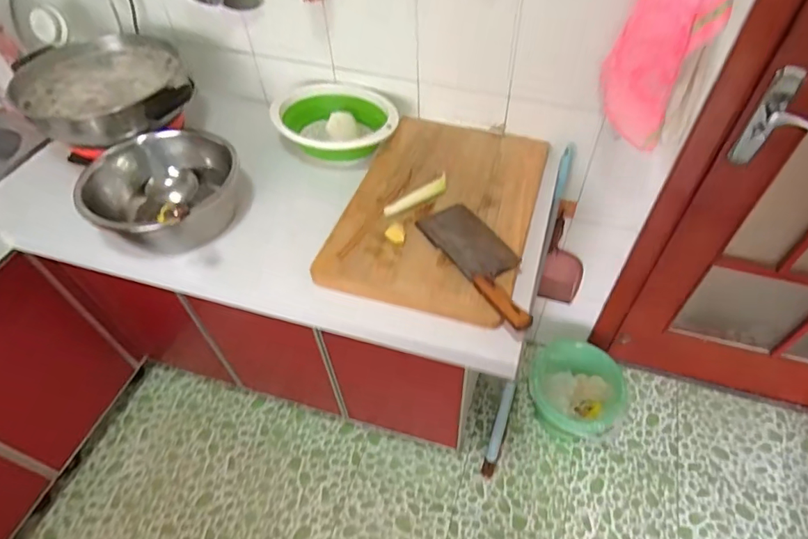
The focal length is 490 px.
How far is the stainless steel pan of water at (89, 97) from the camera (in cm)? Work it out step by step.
Opposite edges: (9, 102), (185, 66)
Physical size ≈ 35.6 cm
Apparent size = √((185 - 9)² + (102 - 66)²) = 180 px
Depth = focal length · physical size / apparent size = 490 · 35.6 / 180 = 96.9 cm
